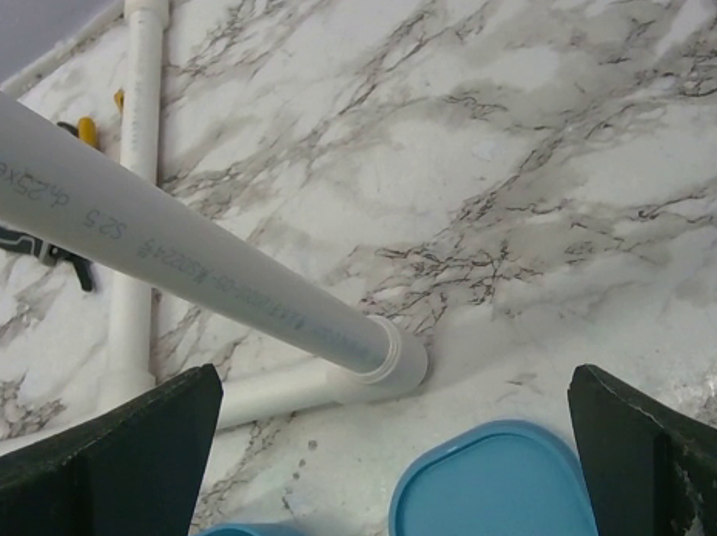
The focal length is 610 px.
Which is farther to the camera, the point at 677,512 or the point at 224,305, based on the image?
the point at 224,305

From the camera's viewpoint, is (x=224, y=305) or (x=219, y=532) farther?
(x=219, y=532)

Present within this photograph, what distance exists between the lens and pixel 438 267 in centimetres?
33.6

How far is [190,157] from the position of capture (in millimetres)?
465

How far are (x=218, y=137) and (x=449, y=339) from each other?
0.800ft

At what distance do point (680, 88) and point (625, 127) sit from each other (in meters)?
0.033

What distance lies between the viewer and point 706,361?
0.256 metres

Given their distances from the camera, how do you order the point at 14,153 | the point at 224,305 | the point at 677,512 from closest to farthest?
the point at 677,512, the point at 14,153, the point at 224,305

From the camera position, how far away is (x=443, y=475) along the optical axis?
28.9cm

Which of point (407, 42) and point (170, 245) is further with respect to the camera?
point (407, 42)

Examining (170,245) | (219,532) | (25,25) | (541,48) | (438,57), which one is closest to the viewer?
(170,245)

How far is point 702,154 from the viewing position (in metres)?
0.287

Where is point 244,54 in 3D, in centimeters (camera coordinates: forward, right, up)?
(47.5, -8.5, 16.1)

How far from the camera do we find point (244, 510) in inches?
13.56

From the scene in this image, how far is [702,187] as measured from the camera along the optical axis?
11.10 inches

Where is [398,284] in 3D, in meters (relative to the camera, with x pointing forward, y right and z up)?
(0.345, 0.023, -0.009)

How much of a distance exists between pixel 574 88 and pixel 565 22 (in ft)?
0.153

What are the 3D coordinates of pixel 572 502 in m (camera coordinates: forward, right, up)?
(0.257, 0.096, -0.105)

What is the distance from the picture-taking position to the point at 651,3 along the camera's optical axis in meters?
0.327

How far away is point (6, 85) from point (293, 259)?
434 mm

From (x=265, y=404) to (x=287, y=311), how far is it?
13.9 cm

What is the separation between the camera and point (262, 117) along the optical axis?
1.451 ft

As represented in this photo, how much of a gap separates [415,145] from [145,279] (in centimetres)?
23.6
